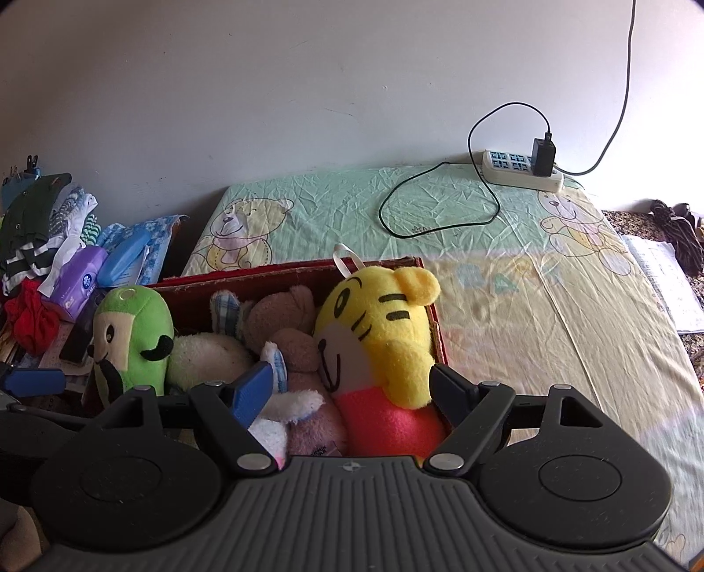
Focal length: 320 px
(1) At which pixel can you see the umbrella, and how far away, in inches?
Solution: I don't see any umbrella in this image.
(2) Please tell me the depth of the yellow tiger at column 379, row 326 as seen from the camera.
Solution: It's 7.7 inches away.
